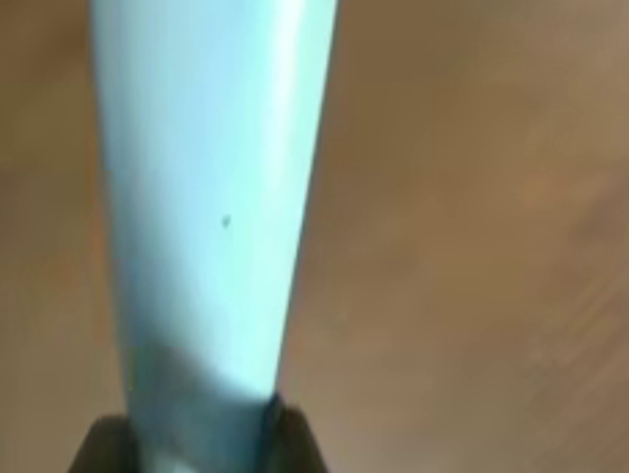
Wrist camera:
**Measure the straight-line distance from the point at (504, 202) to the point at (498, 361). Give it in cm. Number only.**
3.9

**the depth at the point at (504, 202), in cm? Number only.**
18.3

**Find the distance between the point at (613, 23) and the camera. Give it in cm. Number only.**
16.5

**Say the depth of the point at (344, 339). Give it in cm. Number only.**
20.1

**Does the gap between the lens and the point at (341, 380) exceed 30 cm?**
No.

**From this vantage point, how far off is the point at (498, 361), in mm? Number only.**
203

